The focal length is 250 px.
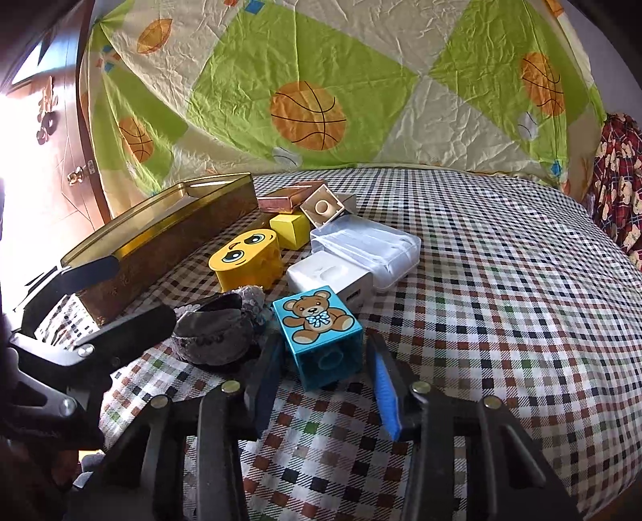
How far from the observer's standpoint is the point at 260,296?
140mm

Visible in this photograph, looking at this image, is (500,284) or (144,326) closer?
(144,326)

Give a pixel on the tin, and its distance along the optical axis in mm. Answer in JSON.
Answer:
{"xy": [169, 225], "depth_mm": 215}

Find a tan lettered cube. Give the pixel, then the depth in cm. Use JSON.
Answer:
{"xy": [323, 206], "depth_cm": 21.4}

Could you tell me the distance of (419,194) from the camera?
0.33 meters

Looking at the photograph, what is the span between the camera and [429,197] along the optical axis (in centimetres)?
31.9

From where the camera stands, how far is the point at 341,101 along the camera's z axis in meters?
0.39

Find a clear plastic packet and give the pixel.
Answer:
[367,247]

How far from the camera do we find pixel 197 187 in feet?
1.28

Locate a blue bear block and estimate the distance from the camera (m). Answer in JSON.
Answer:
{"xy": [319, 335], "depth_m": 0.101}

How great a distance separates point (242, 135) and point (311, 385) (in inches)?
21.42

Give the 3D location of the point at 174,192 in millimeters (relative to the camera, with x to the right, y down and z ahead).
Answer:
(-284, -158, 389)

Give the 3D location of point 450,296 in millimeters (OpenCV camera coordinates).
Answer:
(87, 14, 154)

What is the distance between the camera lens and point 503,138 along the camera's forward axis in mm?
351

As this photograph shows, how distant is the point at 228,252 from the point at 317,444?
14.1 centimetres

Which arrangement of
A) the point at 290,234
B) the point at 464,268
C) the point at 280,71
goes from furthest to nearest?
the point at 280,71 → the point at 290,234 → the point at 464,268

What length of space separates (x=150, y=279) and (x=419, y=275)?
24.9 cm

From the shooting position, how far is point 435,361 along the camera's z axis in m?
0.12

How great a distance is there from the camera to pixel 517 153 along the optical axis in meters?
0.36

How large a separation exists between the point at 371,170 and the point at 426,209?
233 mm

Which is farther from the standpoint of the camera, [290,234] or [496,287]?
[290,234]
